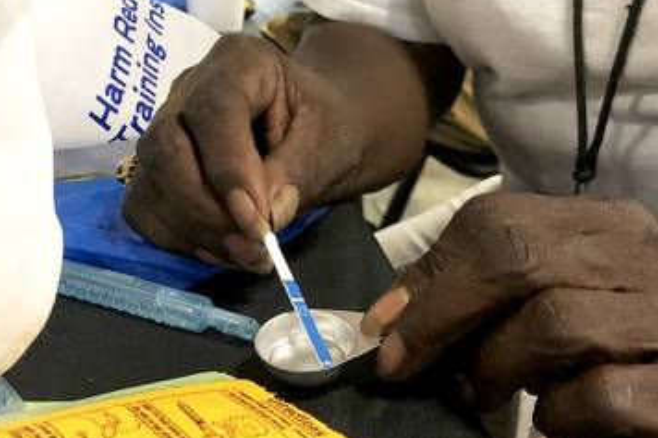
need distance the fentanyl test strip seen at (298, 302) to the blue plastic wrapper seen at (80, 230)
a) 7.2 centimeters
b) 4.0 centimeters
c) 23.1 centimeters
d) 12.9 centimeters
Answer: d)
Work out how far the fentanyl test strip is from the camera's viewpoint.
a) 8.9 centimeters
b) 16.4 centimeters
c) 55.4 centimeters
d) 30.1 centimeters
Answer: c)
